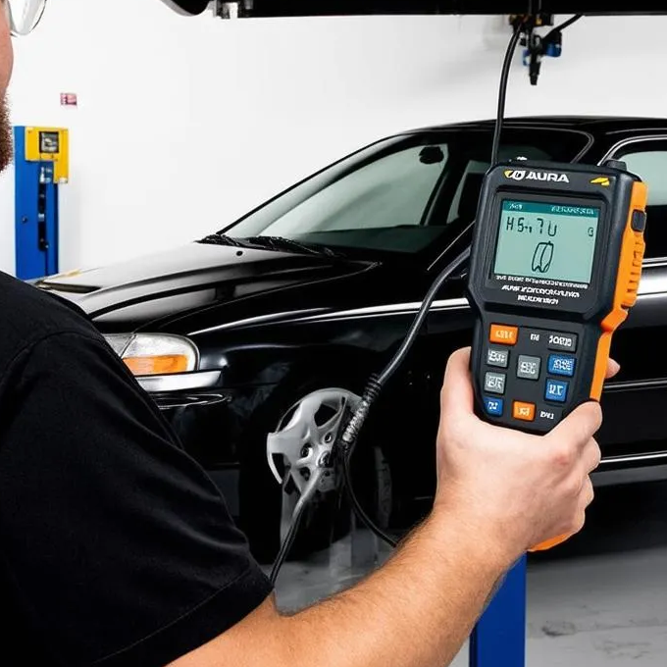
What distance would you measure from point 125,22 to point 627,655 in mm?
5219

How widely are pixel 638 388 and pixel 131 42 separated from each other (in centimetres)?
457

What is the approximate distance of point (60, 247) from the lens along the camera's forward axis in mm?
6796

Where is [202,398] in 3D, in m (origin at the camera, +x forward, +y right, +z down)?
(2.70, -0.31, 0.16)

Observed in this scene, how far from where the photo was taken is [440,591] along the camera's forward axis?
29.9 inches

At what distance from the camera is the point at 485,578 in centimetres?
79

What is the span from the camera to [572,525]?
0.90 m

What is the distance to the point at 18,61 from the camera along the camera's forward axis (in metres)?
6.67

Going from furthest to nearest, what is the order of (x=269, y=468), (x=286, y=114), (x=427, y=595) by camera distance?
(x=286, y=114), (x=269, y=468), (x=427, y=595)

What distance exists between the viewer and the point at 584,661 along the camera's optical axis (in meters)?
2.59

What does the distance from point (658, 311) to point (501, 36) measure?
13.6 ft

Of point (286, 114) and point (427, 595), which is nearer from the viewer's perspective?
point (427, 595)

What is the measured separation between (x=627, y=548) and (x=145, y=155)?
4348mm

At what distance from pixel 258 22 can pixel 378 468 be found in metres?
4.35

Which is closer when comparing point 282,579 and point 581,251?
point 581,251

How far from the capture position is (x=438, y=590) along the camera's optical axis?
2.49ft

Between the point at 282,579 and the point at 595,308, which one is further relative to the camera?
the point at 282,579

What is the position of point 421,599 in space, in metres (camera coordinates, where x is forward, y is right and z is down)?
(0.75, 0.06, 0.18)

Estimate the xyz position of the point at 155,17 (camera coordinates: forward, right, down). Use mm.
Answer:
(6733, -1061, -1887)

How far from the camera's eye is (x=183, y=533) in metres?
0.64

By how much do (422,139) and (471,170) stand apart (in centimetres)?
28

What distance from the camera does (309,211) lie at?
3606 mm

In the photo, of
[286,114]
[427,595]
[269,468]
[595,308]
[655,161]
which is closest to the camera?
[427,595]
